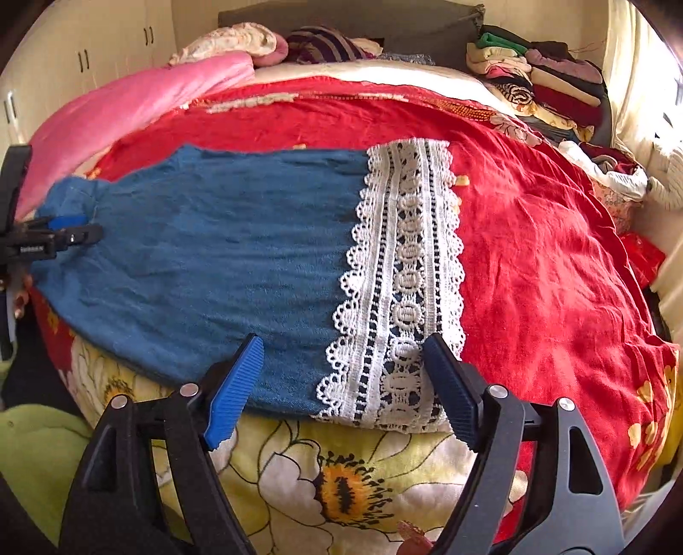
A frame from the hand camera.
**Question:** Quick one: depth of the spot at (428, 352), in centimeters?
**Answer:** 10.0 cm, roughly.

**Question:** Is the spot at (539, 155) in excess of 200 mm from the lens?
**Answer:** yes

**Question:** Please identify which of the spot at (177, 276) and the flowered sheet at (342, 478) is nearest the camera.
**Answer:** It's the flowered sheet at (342, 478).

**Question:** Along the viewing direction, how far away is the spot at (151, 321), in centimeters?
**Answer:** The camera is 12.7 cm from the spot at (151, 321).

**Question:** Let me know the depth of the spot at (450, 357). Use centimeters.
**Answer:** Roughly 8.9 cm.

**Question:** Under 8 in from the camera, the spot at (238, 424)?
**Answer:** yes

